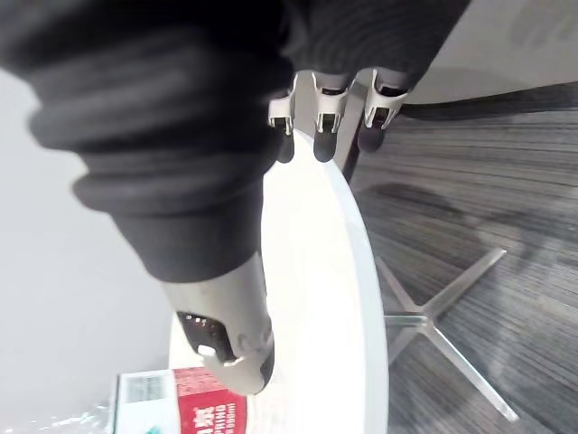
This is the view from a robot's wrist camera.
Now find how far the surface at (174, 273) is from the surface at (411, 412). Give it in cm. Roughly is fine. -> about 82 centimeters
From this vantage point, how far off is the surface at (470, 258), in cm? Roughly is fine. -> about 63 centimeters
What is the depth value of the surface at (174, 273), in cm? Roughly is fine. -> about 6 centimeters
Tell me the distance from the camera to the surface at (74, 316). Give it in cm. Roughly is fine. -> about 71 centimeters
Tell me how far into the scene the surface at (159, 278) sits, measured from the camera. Give it in cm. Roughly is fine. -> about 7 centimeters
